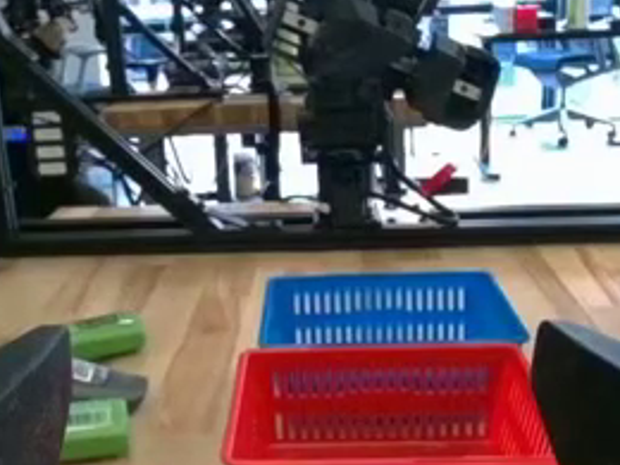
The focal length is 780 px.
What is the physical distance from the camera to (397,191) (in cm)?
80.2

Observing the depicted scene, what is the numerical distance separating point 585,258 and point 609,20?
3539 mm

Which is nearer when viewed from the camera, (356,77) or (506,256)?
(356,77)

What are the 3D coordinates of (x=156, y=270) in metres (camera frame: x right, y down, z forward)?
(-0.148, 0.036, 0.736)

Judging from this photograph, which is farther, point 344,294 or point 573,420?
point 344,294

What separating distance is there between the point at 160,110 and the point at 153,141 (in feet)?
0.257

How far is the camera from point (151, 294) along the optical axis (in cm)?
67.7

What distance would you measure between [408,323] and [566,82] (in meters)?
3.622

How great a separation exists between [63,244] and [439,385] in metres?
0.484

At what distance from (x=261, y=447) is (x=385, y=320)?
0.571 ft

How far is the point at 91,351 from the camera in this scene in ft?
1.796

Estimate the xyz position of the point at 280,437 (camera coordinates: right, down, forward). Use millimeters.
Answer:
(-18, 117, 445)

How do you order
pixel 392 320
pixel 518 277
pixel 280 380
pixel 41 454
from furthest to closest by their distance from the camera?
1. pixel 518 277
2. pixel 392 320
3. pixel 280 380
4. pixel 41 454

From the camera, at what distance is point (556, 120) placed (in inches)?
155.58

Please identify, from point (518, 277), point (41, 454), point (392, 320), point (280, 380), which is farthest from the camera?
point (518, 277)

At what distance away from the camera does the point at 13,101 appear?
0.737 metres

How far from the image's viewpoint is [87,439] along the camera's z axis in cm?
42.6

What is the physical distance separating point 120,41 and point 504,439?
182.9cm

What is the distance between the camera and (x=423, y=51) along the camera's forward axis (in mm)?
583

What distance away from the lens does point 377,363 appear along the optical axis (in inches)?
17.23

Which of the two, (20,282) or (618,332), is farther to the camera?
(20,282)

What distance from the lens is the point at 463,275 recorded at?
1.793ft

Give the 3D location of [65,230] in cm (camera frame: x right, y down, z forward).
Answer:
(-26.5, -0.3, 82.3)
